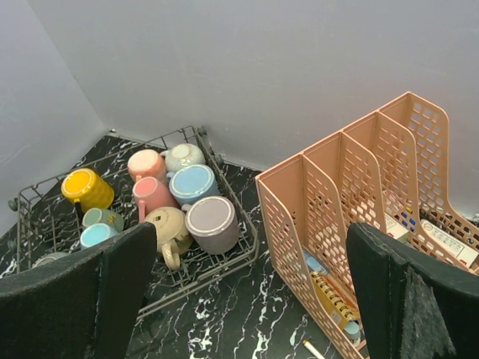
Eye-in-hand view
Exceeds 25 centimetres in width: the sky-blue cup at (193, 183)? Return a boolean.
false
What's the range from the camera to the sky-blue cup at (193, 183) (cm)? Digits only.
73.0
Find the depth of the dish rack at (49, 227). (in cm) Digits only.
81.1
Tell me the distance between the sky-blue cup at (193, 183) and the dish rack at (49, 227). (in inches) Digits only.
15.8
